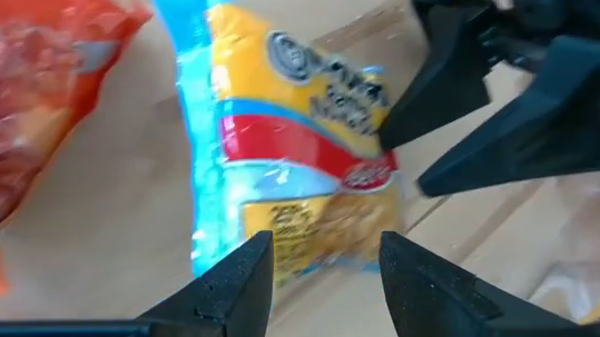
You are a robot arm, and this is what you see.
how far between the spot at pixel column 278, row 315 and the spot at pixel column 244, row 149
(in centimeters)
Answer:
Roughly 9.9 centimeters.
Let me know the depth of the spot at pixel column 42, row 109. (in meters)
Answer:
Close to 0.127 meters.
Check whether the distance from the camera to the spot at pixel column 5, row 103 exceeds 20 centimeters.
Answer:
nope
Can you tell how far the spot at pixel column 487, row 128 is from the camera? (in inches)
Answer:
Looks like 6.3 inches.
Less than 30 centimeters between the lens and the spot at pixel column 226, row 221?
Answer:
yep
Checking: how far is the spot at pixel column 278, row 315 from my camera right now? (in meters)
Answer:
Looks like 0.185 meters.
